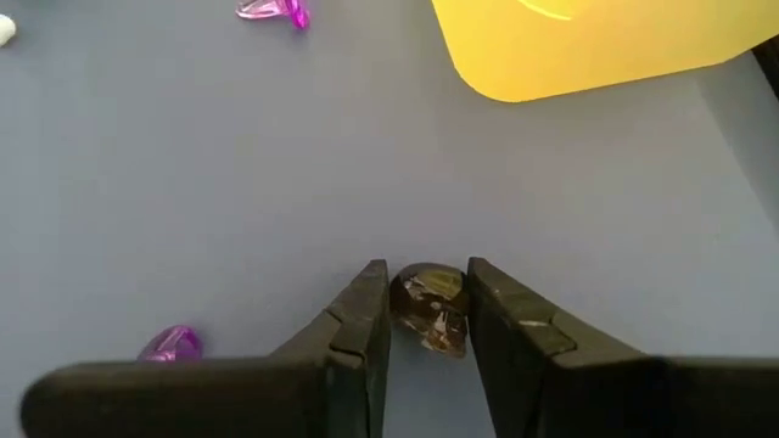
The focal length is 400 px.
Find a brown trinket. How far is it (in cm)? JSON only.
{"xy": [432, 308], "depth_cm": 10.1}
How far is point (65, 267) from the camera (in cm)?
10.6
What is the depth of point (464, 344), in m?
0.101
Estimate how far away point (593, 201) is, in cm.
12.6
